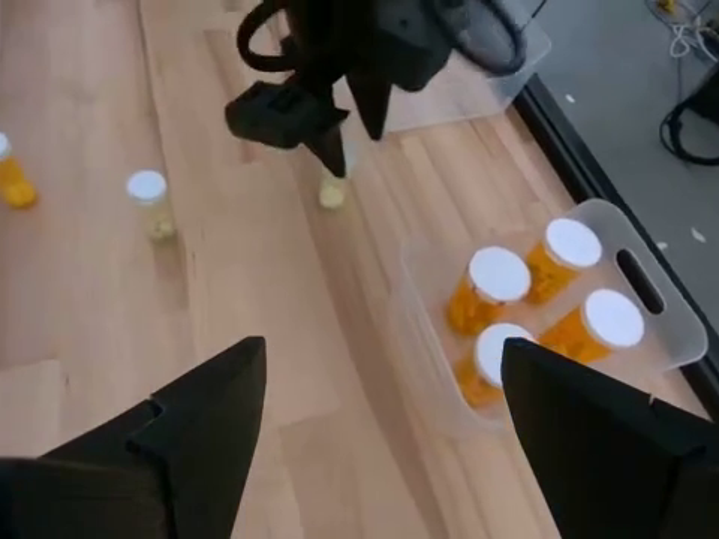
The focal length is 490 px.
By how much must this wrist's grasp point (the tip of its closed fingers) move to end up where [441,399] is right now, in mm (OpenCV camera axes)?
(48, 69, 223)

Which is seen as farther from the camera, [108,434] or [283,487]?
[283,487]

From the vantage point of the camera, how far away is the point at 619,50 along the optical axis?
2.37 meters

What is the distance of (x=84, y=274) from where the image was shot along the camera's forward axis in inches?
14.52

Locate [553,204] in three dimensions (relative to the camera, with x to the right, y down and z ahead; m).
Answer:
(0.196, -0.066, 0.498)

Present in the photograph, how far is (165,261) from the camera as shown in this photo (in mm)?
388

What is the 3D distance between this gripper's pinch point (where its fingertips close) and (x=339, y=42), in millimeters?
252

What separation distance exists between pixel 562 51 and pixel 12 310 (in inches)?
99.17

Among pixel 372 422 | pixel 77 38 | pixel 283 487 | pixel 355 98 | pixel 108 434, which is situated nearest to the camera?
pixel 108 434

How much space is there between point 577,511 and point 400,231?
373mm

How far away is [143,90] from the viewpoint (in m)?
0.48

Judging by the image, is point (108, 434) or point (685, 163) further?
point (685, 163)

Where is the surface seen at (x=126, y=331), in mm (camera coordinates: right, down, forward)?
(-172, 46, 353)

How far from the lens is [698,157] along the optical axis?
2000mm

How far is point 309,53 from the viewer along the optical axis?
0.31m

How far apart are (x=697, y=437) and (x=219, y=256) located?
1.222 ft

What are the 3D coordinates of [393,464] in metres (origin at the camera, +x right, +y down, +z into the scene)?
(0.023, 0.138, 0.341)

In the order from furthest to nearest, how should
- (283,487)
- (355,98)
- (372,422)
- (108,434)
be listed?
1. (355,98)
2. (372,422)
3. (283,487)
4. (108,434)

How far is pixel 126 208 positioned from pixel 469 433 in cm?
32.8

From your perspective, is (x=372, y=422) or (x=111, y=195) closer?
(x=372, y=422)

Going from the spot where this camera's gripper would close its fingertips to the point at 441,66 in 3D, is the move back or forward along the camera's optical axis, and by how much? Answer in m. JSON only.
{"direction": "forward", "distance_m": 0.184}

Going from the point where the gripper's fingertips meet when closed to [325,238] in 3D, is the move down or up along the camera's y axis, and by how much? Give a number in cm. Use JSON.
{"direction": "up", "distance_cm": 4.6}

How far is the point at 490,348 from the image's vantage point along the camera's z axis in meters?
0.32

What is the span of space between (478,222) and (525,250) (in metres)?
0.05

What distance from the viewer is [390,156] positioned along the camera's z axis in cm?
49.3

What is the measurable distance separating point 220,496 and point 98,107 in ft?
1.60

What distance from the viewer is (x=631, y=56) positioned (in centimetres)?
236.4
